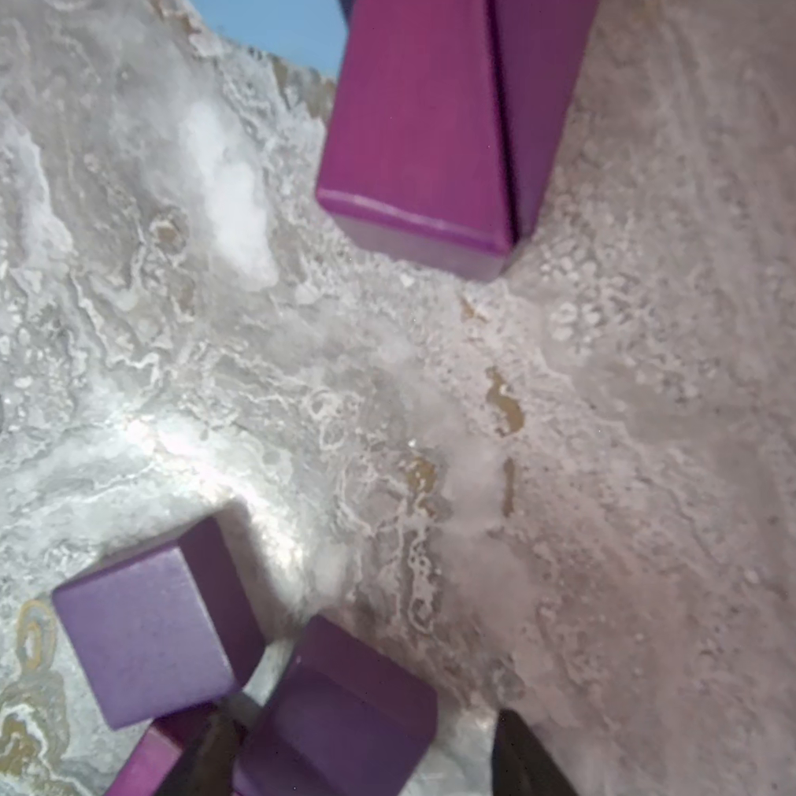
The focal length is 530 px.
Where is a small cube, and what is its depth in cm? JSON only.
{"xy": [157, 616], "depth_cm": 9.9}
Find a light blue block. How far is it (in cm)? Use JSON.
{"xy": [283, 16], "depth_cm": 7.8}
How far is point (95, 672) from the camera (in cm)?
10.4
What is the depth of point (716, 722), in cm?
9.9
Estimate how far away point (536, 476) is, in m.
0.098
